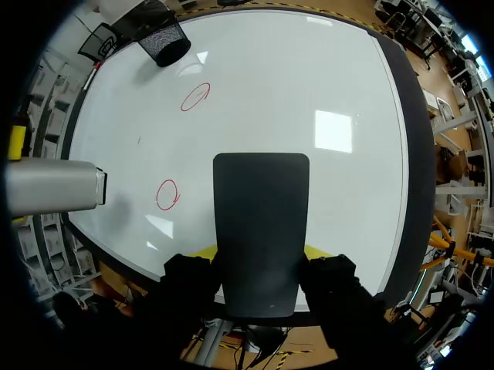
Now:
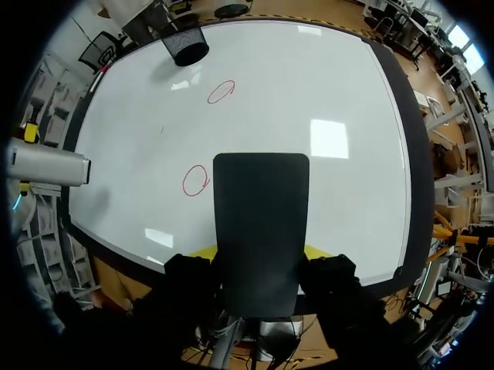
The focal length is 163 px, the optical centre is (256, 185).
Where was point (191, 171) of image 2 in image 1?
[165, 184]
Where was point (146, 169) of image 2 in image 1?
[128, 178]
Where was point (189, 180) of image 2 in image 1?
[164, 193]
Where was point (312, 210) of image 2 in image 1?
hidden
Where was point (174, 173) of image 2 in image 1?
[150, 184]
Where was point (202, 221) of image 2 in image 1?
[176, 234]
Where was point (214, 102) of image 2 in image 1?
[189, 108]
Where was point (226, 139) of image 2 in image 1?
[197, 151]
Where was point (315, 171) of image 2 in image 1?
hidden
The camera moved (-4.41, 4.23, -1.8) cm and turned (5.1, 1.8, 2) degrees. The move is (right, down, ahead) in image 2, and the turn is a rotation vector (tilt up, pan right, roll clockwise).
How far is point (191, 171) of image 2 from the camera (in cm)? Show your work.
Same point in image 1: (165, 184)
Lens distortion: too large to triangulate
Depth ≈ 22.5 cm
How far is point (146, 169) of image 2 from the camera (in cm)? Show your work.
Same point in image 1: (128, 178)
Lens distortion: too large to triangulate
Depth ≈ 23.1 cm
